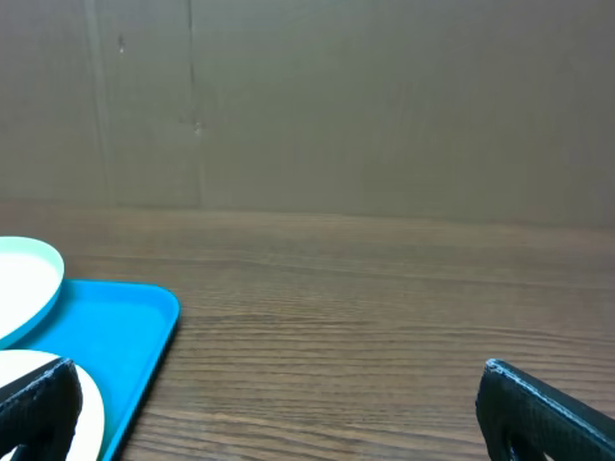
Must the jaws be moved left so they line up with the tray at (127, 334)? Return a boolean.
True
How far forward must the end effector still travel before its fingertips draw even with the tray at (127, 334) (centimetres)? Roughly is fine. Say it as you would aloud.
Twenty-three centimetres
